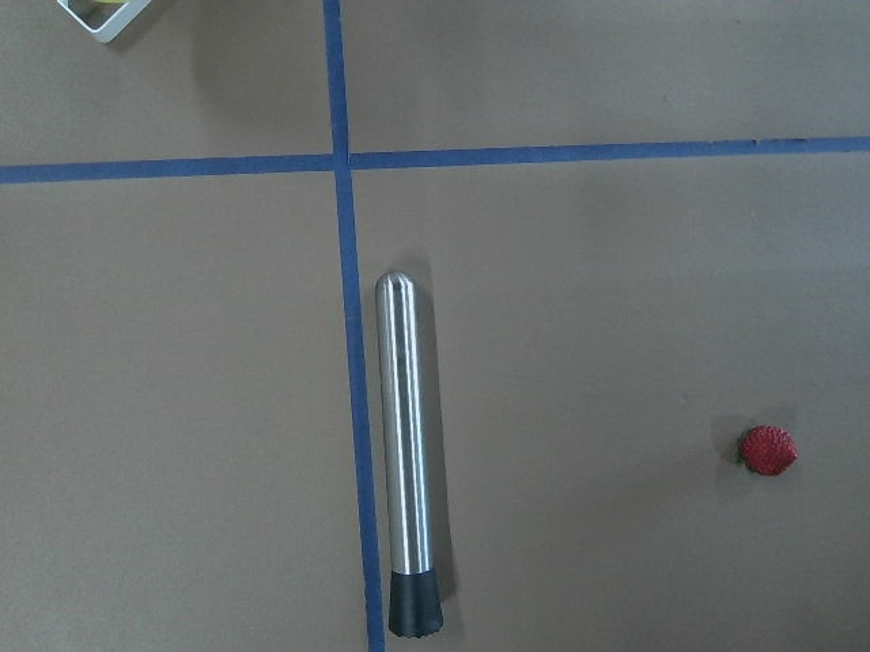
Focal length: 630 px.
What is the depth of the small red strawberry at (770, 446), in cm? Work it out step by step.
Actual span ~ 3.2 cm
Edge pixels: (749, 467), (786, 431)
Span in pixels = sqrt((786 - 749)**2 + (467 - 431)**2) = 52 px
Distance from the camera = focal length * actual span / span in pixels = 630 * 3.2 / 52 = 38.8 cm
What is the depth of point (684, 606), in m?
0.407
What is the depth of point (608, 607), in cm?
40.0
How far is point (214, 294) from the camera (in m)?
0.368
